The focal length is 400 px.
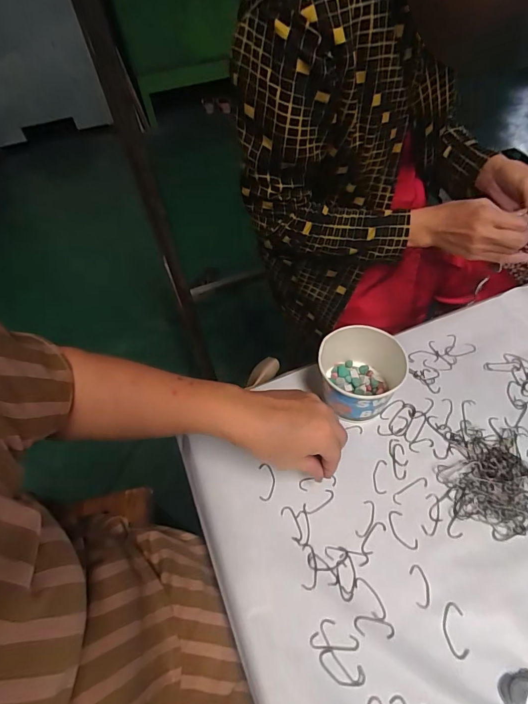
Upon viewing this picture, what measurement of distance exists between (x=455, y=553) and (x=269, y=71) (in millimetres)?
521

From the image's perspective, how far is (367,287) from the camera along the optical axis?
65.7cm

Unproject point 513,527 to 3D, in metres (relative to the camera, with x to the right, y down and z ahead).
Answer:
(0.243, 0.167, 0.380)

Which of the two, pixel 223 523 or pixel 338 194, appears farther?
pixel 338 194

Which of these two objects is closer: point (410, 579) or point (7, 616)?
point (7, 616)

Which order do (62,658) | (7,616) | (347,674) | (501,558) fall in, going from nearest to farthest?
(7,616) → (62,658) → (347,674) → (501,558)

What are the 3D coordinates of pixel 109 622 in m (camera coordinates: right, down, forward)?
(-0.127, 0.223, 0.349)

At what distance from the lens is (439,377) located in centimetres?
48.7

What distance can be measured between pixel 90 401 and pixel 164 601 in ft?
0.725

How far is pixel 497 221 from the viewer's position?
1.490ft

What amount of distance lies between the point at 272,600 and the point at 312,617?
3.7 centimetres

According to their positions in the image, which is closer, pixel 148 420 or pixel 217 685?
pixel 148 420

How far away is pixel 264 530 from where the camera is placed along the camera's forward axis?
40.3cm

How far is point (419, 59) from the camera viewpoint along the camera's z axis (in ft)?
1.578

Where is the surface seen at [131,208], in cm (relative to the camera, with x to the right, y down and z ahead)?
(-71.6, -80.3, 219.1)

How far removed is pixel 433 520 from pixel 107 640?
308mm

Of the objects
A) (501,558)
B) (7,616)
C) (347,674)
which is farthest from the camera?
(501,558)

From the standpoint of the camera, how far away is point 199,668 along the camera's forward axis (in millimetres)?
413

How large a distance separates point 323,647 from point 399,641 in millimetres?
65

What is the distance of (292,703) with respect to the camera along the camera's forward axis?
0.328 meters

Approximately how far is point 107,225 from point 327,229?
2008 mm

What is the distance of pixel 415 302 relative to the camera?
72.8cm

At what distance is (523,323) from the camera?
1.709ft
